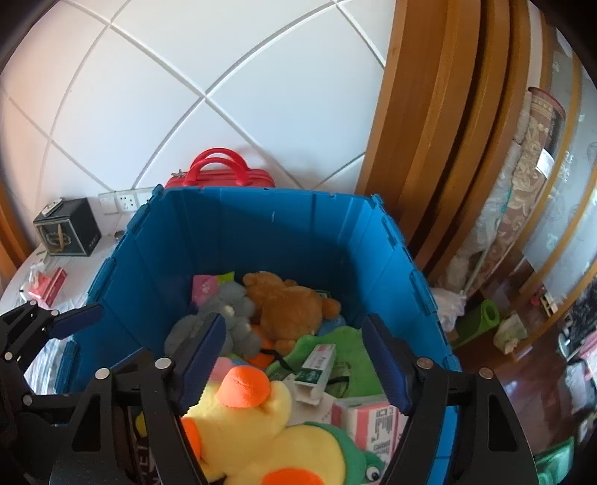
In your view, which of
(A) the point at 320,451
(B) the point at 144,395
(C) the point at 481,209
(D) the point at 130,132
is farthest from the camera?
(C) the point at 481,209

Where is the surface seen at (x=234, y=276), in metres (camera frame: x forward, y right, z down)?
(0.488, -0.128, 0.048)

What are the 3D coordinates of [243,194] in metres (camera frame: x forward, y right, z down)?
(0.377, -0.086, -0.102)

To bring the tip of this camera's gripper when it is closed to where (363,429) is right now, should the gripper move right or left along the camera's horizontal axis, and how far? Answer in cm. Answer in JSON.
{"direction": "right", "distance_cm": 6.7}

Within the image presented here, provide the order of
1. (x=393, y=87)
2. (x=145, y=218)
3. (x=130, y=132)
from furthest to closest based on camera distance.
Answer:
(x=130, y=132)
(x=393, y=87)
(x=145, y=218)

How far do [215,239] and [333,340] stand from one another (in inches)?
11.43

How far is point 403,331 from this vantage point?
255 millimetres

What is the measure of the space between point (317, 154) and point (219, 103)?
30.0 centimetres

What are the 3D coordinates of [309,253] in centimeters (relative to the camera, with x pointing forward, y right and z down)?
(46.4, 3.2, -0.2)

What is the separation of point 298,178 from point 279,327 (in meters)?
0.45

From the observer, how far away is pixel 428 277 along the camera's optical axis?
33.06 inches

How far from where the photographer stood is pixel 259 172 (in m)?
0.56

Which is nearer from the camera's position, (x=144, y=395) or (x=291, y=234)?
(x=144, y=395)

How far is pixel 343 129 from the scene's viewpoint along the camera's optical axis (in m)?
0.55

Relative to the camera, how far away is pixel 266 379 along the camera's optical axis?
6.10 inches

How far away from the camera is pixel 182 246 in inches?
16.53

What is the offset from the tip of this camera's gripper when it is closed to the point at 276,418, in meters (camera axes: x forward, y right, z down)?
(0.022, -0.015, 0.095)

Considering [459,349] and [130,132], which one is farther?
[459,349]

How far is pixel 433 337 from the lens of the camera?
20.1cm

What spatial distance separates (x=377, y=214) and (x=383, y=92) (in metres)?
0.33

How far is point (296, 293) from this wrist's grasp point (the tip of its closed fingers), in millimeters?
275

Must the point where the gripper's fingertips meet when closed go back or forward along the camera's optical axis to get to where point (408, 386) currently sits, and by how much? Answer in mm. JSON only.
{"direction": "back", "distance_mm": 70}

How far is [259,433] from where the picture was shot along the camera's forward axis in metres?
0.13

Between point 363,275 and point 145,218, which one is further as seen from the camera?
point 363,275

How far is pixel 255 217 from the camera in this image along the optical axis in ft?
1.33

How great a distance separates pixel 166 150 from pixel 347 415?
2.255ft

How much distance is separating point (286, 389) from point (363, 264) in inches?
10.89
